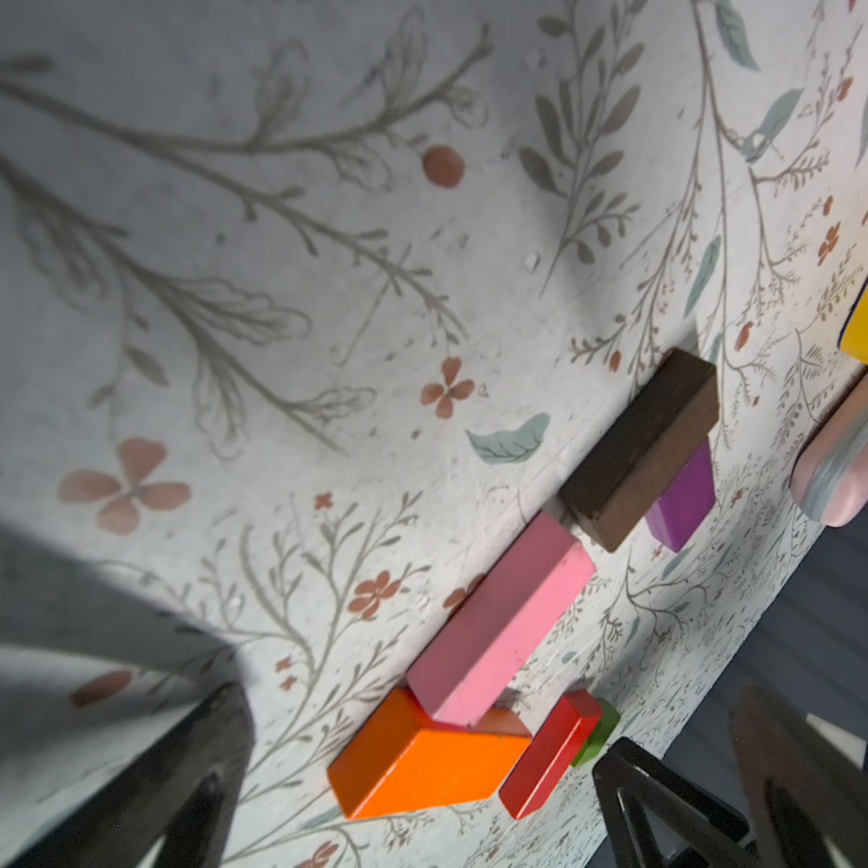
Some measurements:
left or right from the jaws to the purple block at (682,508): Right
the orange bar at (412,764) lateral side relative to the gripper: Left
fingertip move to the red block at (528,788): Right by 1 inch, down by 7 inches, forward by 3 inches
remaining stroke from the gripper tips to the purple block at (682,508): 4 inches
axial distance tip to the pink block at (461,673): 1 inch
Aim at the orange bar at (412,764) image vertical direction: Down
